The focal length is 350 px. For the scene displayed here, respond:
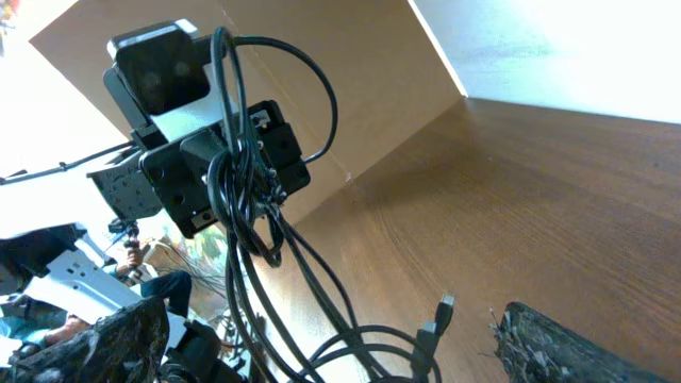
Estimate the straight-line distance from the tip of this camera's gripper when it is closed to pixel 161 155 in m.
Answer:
0.170

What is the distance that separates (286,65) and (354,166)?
0.338 meters

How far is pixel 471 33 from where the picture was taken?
0.772 metres

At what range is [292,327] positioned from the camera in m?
0.654

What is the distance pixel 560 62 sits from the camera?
59.3 cm

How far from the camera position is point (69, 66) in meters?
0.835

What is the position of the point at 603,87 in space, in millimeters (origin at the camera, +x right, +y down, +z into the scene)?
(425, -166, 546)

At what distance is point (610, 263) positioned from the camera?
0.381 metres

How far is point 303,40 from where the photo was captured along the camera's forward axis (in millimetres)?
903

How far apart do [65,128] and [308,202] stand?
1.731 meters

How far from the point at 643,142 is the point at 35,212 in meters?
0.769

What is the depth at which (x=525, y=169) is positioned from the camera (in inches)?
23.37

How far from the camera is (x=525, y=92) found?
0.739 metres

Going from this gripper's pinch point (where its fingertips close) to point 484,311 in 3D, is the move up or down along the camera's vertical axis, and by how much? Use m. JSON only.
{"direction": "down", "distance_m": 0.115}

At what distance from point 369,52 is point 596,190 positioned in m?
0.657

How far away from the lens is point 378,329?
49.6 centimetres

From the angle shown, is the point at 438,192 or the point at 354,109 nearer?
the point at 438,192

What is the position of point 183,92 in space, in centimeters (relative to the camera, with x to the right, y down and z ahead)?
(-9.5, -6.1, 21.1)

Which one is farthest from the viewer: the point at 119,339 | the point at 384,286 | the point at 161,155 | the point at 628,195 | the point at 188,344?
the point at 384,286

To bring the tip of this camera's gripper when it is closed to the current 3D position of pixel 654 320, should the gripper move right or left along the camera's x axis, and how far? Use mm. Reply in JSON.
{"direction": "right", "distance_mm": 293}

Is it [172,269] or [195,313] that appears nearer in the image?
[172,269]

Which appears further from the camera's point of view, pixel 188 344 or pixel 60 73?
pixel 60 73

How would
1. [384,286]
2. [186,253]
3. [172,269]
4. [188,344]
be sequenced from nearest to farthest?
[188,344]
[384,286]
[172,269]
[186,253]

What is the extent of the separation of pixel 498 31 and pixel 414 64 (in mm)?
301

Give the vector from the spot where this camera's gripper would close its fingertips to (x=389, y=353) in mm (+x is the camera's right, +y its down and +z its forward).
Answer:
(70, 182, 364)

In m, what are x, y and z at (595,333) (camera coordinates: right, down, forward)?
(0.254, 0.140, 0.336)

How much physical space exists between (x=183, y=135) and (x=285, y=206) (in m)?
0.819
